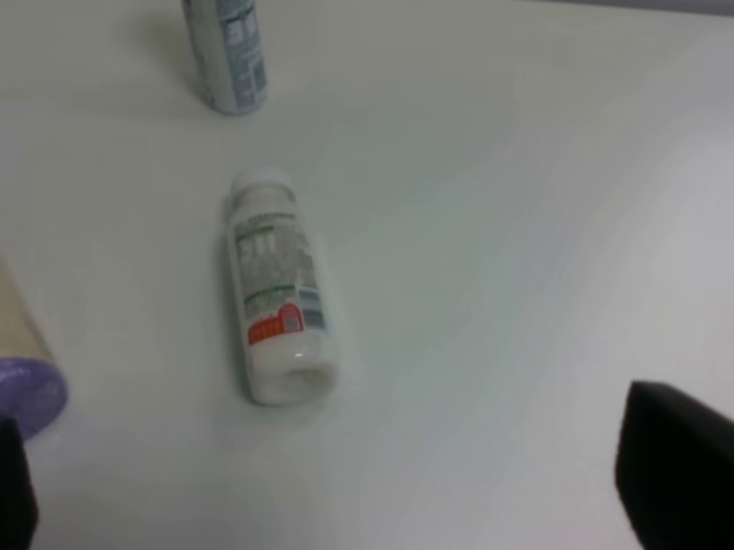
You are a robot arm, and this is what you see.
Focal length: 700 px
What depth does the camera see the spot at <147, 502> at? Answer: 0.36 m
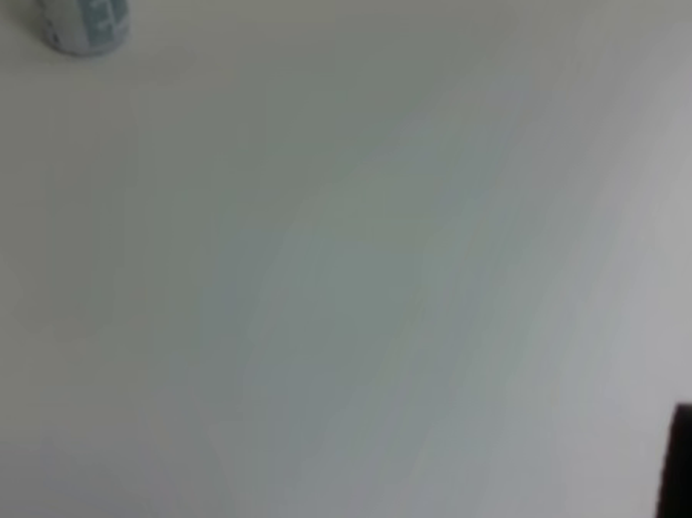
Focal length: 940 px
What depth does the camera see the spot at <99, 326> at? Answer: 0.42 m
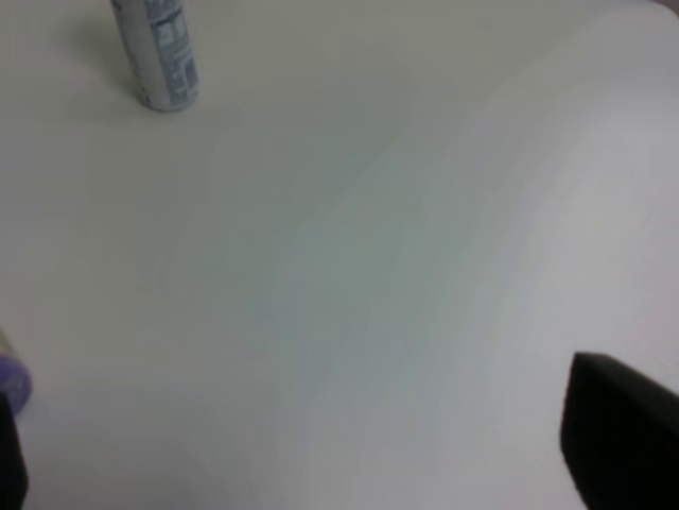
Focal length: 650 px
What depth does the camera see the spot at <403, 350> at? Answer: 0.41 m
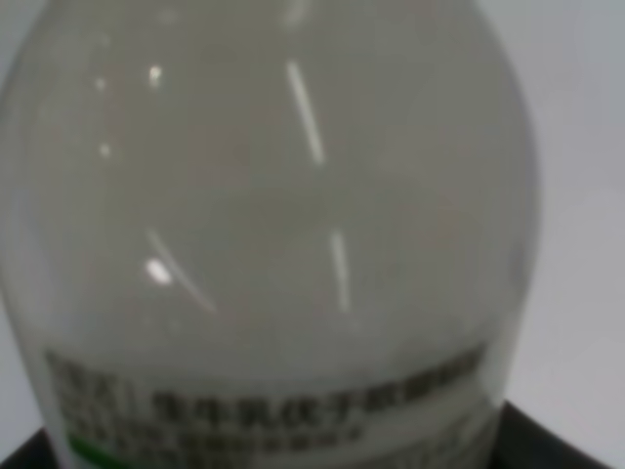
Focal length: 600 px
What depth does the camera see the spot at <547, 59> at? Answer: 0.40 m
